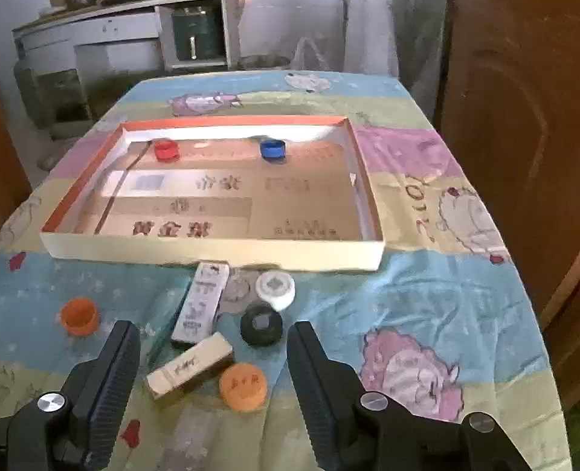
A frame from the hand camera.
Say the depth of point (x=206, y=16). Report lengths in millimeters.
Approximately 1576 mm.
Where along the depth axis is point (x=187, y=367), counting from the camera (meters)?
Around 0.217 m.
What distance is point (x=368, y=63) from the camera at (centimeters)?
Point (x=368, y=63) sits about 141.6 cm away.
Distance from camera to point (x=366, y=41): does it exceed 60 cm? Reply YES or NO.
YES
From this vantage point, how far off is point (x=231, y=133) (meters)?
Somewhere near 0.461 m.
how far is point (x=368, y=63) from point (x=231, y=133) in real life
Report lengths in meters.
Around 1.191 m, point to point.
